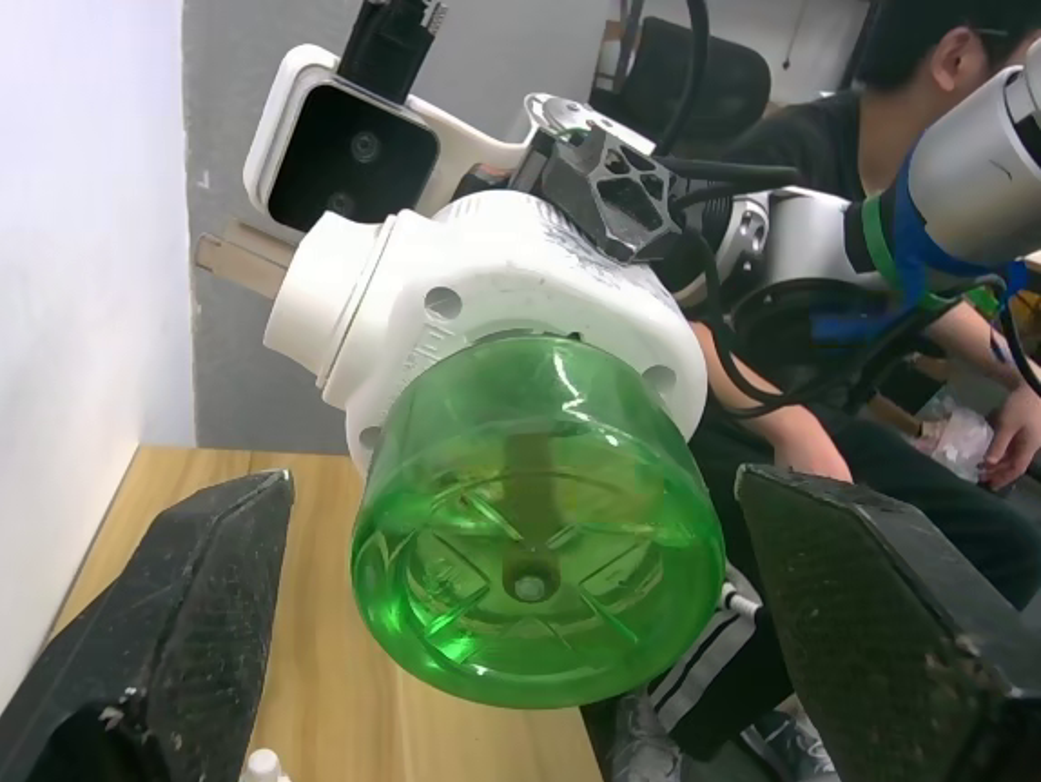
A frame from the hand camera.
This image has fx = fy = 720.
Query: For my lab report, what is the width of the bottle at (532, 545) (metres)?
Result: I'd say 0.043 metres.
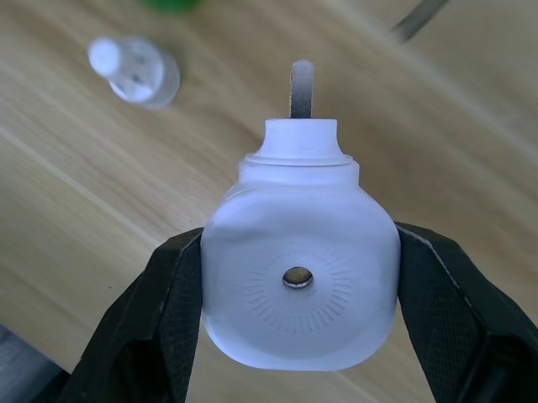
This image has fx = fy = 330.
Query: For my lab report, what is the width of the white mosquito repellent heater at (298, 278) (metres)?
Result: I'd say 0.047 metres.
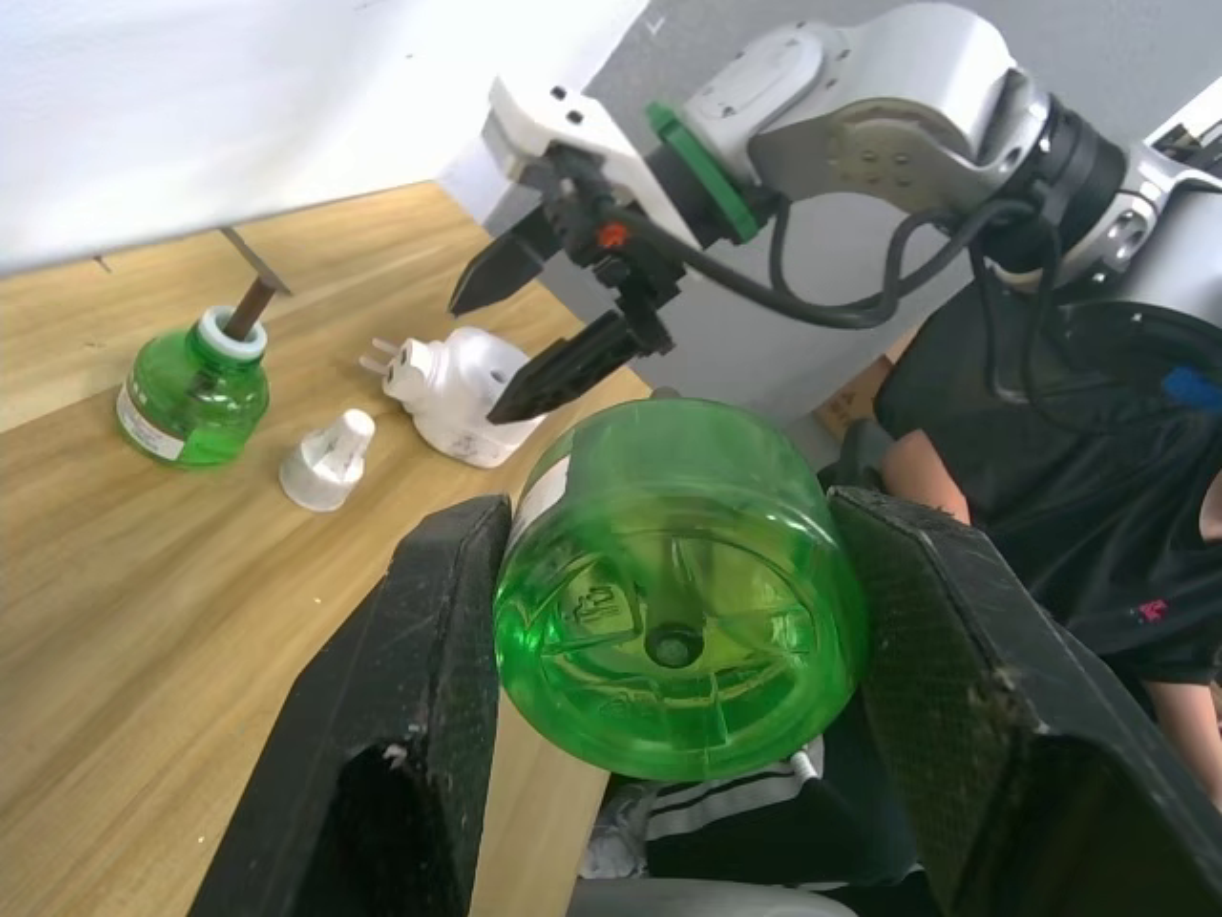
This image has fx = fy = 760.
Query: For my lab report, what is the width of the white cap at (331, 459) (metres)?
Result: I'd say 0.025 metres.
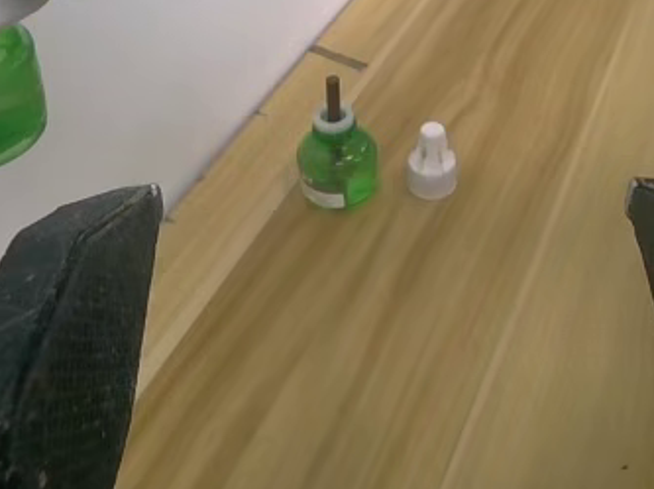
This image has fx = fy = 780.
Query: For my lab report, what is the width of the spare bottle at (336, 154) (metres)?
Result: I'd say 0.038 metres.
